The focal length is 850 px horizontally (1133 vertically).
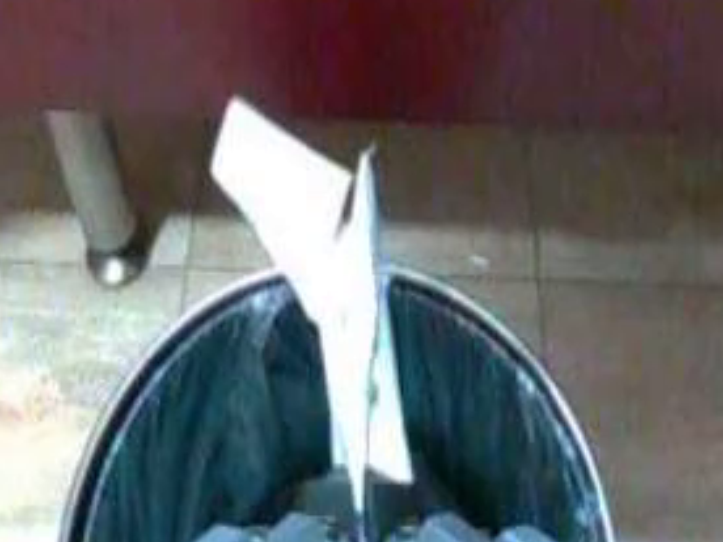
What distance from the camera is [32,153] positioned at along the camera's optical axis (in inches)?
30.71

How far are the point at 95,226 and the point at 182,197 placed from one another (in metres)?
0.095

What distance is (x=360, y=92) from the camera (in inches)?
20.77

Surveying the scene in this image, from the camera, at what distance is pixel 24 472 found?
0.644 metres

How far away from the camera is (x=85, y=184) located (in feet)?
2.152

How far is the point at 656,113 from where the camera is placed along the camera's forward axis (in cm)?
53.5

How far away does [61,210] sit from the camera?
75.3 centimetres

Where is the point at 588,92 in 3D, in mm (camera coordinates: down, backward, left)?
(-82, -523, -137)

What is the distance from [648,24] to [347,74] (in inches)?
6.88

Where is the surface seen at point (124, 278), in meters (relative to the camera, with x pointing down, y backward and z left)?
(0.004, -0.715, 0.203)

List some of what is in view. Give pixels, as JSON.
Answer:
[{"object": "trash bin", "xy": [155, 428]}, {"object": "flat white packet", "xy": [328, 271]}]

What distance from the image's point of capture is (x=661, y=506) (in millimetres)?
626

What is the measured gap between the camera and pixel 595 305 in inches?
27.51

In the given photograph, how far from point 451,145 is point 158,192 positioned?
10.50 inches
